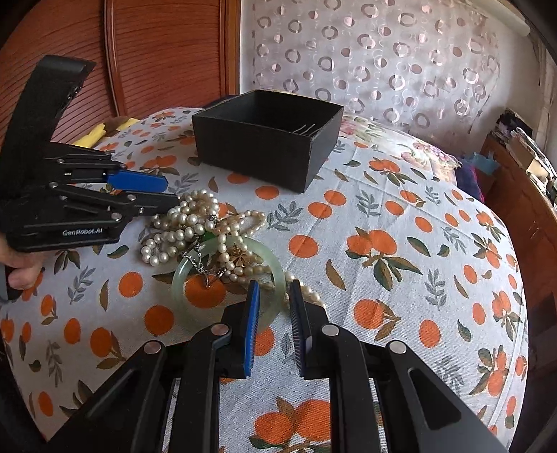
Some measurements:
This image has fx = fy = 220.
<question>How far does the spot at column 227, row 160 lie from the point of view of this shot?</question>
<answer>21.3 cm</answer>
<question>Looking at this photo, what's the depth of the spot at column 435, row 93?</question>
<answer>125.6 cm</answer>
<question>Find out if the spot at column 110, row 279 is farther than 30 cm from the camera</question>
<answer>No</answer>
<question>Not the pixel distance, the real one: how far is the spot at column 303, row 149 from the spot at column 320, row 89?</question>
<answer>204.4 cm</answer>
